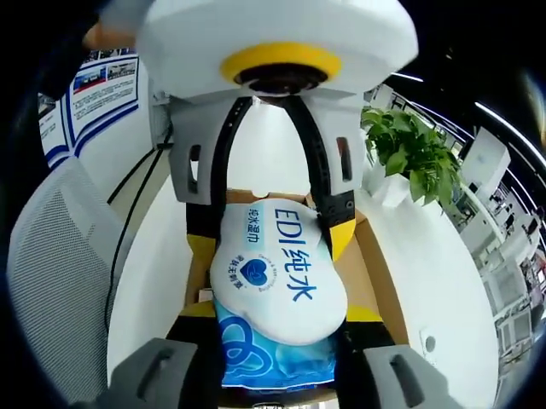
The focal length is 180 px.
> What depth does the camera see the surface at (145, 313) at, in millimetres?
186
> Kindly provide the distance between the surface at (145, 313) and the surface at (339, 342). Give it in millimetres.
272
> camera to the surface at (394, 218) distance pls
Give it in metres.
0.481
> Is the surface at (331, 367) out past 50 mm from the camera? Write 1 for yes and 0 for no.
1
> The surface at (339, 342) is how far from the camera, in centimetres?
7.1
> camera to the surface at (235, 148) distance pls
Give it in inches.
22.6
